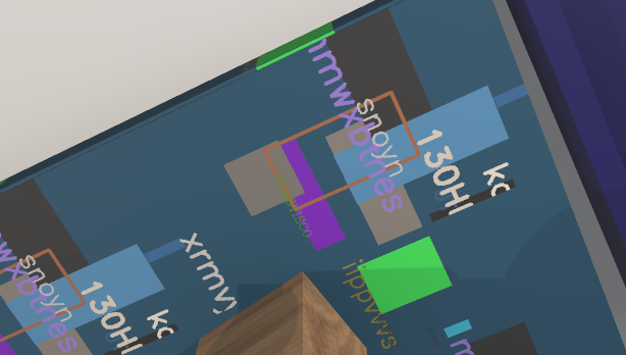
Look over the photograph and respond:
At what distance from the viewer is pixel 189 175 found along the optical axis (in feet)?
0.62

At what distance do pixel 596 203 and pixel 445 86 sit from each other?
6.3 cm

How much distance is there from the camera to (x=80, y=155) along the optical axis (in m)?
0.19

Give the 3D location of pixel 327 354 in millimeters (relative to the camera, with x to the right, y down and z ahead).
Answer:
(4, 47, 179)

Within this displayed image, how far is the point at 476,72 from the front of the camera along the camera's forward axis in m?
0.18

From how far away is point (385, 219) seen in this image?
0.20 metres

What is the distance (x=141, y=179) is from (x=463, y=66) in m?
0.10

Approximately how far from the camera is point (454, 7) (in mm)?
174

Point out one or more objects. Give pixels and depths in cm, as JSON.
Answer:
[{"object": "block", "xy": [282, 351], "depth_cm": 17.1}, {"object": "book", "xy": [270, 191], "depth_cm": 19.2}]

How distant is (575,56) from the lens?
0.574ft

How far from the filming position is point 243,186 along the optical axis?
0.19 m

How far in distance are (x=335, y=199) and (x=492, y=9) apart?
6.7cm

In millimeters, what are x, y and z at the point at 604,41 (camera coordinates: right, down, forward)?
(83, -39, 191)

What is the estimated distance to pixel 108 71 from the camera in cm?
19.5

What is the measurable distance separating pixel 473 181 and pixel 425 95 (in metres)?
0.03
